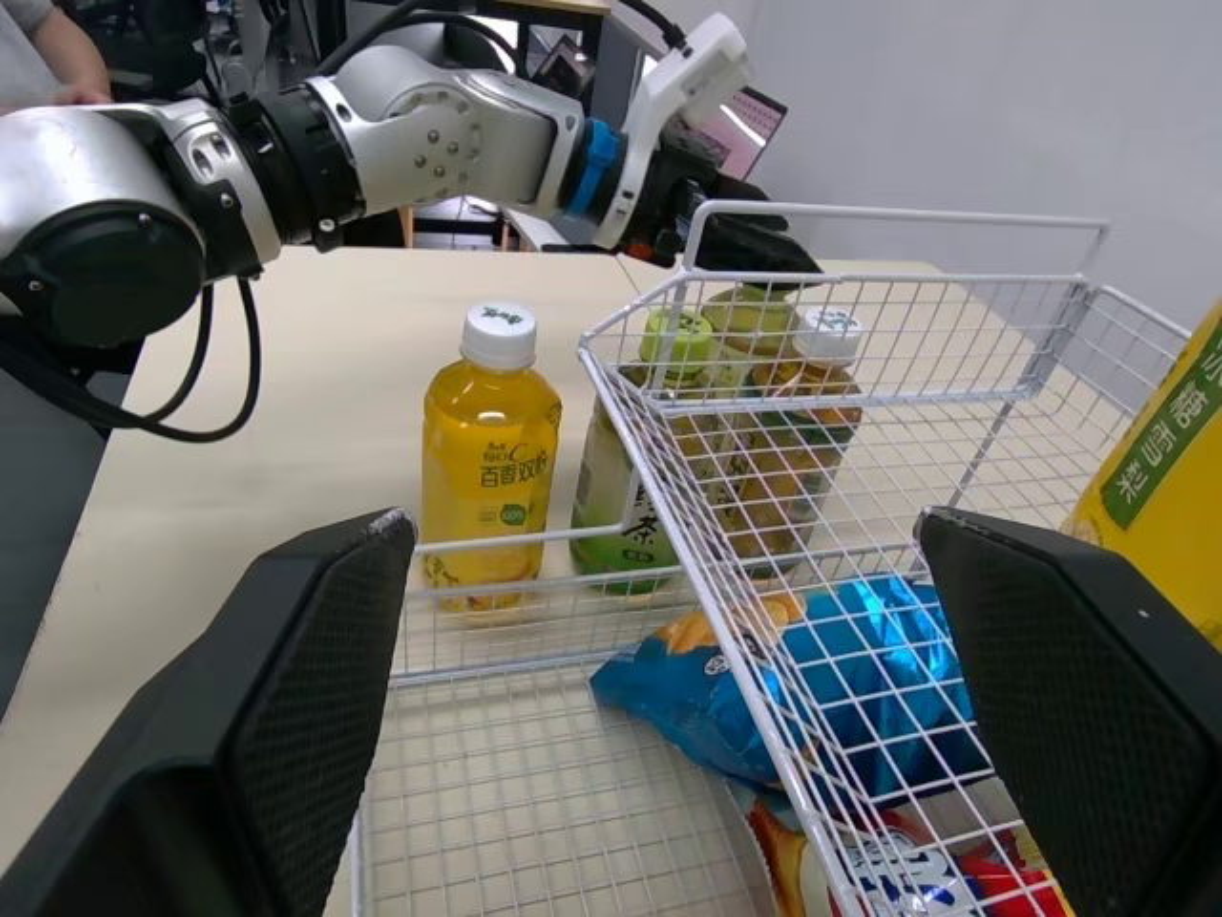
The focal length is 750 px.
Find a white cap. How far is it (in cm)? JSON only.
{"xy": [499, 333], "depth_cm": 28.5}
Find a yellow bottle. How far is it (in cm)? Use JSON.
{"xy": [489, 409], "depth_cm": 30.1}
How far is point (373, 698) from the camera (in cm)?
8.3
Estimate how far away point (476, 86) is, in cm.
31.3
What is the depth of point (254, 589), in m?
0.070
